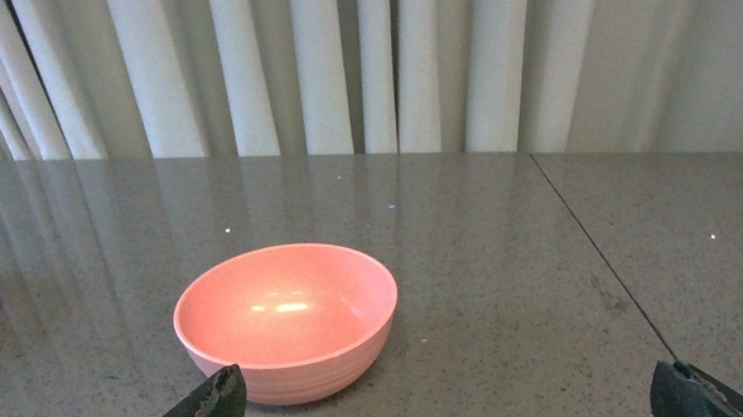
the bowl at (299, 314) offset from gripper (L/R) - left by 8cm
camera-to-bowl distance - 38cm
